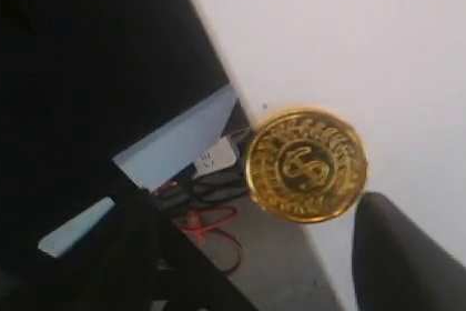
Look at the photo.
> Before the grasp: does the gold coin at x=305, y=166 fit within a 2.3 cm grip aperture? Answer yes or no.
No.
